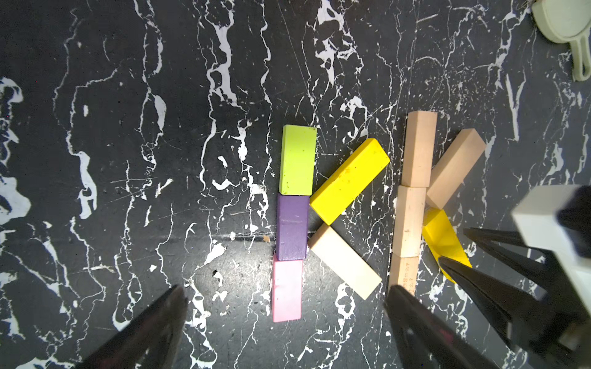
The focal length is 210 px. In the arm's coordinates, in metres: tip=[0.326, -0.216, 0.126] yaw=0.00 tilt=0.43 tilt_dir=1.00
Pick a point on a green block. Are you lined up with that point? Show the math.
Green block: at (298, 146)
Where the gripper would land: (261, 222)
Error right in the picture ≈ 0.033 m
Error up in the picture ≈ 0.069 m
Picture right, in the arm's axes = (cos(yaw), sin(yaw)) = (cos(0.00), sin(0.00)) = (1.000, 0.000)
Picture up, in the arm's axes = (-sin(yaw), cos(yaw)) = (0.000, 1.000)
Move = error right * picture right + error up * picture up = 0.033 * (1.000, 0.000) + 0.069 * (0.000, 1.000) = (0.033, 0.069) m
Target = tip + move = (0.326, -0.216) + (0.033, 0.069) = (0.359, -0.147) m
Distance to move = sqrt(0.033^2 + 0.069^2) = 0.076 m
Lined up (within 0.02 m)? 0.076 >= 0.02, so no
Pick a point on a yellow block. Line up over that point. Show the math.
Yellow block: at (335, 195)
Where the gripper would land: (261, 222)
Error right in the picture ≈ 0.071 m
Error up in the picture ≈ 0.025 m
Picture right, in the arm's axes = (cos(yaw), sin(yaw)) = (cos(0.00), sin(0.00)) = (1.000, 0.000)
Picture up, in the arm's axes = (-sin(yaw), cos(yaw)) = (0.000, 1.000)
Move = error right * picture right + error up * picture up = 0.071 * (1.000, 0.000) + 0.025 * (0.000, 1.000) = (0.071, 0.025) m
Target = tip + move = (0.326, -0.216) + (0.071, 0.025) = (0.397, -0.191) m
Distance to move = sqrt(0.071^2 + 0.025^2) = 0.075 m
Lined up before moving (within 0.02 m)? 0.075 >= 0.02, so no
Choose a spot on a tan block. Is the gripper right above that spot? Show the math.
Tan block: at (450, 171)
Where the gripper would land: (261, 222)
Error right in the picture ≈ 0.210 m
Error up in the picture ≈ 0.045 m
Picture right, in the arm's axes = (cos(yaw), sin(yaw)) = (cos(0.00), sin(0.00)) = (1.000, 0.000)
Picture up, in the arm's axes = (-sin(yaw), cos(yaw)) = (0.000, 1.000)
Move = error right * picture right + error up * picture up = 0.210 * (1.000, 0.000) + 0.045 * (0.000, 1.000) = (0.210, 0.045) m
Target = tip + move = (0.326, -0.216) + (0.210, 0.045) = (0.536, -0.171) m
Distance to move = sqrt(0.210^2 + 0.045^2) = 0.215 m
Lined up (within 0.02 m)? 0.215 >= 0.02, so no
